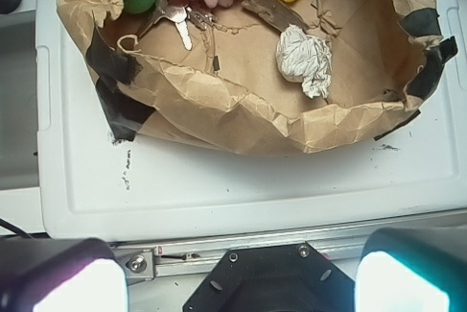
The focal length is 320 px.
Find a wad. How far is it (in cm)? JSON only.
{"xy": [304, 59], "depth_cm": 25.9}
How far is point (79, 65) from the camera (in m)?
0.30
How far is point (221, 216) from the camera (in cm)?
27.7
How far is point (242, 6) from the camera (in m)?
0.29
